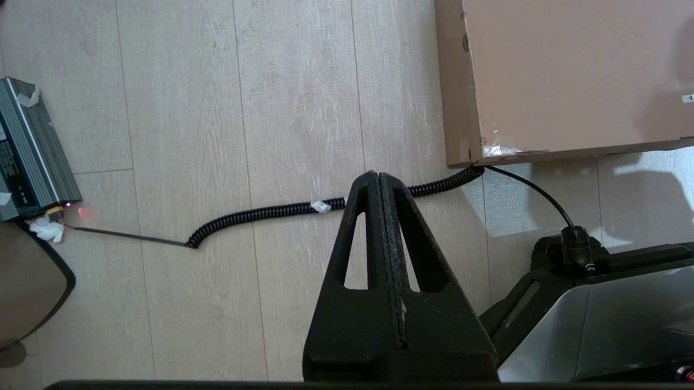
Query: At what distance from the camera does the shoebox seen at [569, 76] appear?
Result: Around 47.8 cm.
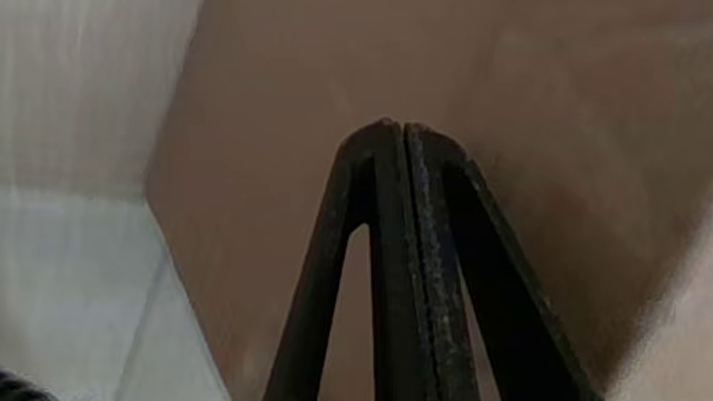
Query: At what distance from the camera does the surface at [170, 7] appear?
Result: Around 27.5 cm.
